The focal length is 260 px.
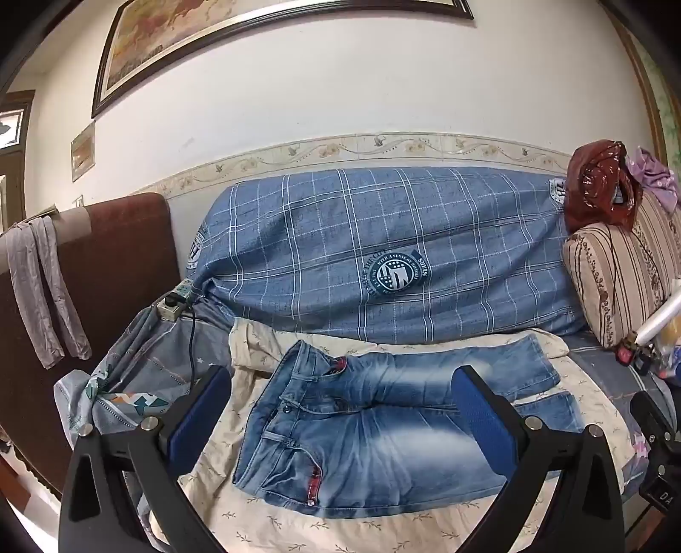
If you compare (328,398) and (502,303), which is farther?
(502,303)

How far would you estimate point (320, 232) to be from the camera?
0.646m

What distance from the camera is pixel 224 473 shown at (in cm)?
31.9

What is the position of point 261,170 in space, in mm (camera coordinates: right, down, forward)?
(-287, -449, 860)

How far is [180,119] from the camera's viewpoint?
2.526 feet

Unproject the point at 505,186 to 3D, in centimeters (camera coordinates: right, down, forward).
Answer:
(46.9, -30.0, 58.6)

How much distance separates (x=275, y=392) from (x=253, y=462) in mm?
174

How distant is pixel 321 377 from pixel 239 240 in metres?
0.401

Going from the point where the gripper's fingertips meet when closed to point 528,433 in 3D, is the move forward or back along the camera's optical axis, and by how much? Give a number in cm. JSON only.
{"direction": "back", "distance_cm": 7.4}

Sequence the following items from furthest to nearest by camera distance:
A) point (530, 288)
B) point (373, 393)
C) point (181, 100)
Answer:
1. point (181, 100)
2. point (530, 288)
3. point (373, 393)

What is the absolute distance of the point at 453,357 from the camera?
1.724ft

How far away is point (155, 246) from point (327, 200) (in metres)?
0.740

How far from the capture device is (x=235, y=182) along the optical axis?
0.880 m

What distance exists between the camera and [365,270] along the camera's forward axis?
0.631 m

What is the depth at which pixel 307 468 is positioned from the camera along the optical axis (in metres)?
0.318

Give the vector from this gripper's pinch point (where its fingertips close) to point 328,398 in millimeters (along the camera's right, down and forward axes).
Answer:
(-19, 155, 310)

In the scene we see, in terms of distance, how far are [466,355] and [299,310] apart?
0.395 m

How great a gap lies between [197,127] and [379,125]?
72.6cm

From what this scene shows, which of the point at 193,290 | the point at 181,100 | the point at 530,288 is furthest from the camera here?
the point at 181,100

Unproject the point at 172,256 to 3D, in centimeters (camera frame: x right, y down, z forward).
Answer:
(-73.2, -15.7, 97.2)

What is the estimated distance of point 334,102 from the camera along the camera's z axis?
2.467 ft

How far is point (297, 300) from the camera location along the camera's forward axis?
23.99 inches

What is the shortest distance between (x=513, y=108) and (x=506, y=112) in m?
0.052

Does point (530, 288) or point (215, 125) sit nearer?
point (530, 288)

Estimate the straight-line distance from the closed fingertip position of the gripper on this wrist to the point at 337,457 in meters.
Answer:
0.309

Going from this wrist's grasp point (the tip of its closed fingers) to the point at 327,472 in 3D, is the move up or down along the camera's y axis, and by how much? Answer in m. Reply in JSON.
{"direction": "down", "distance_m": 0.230}
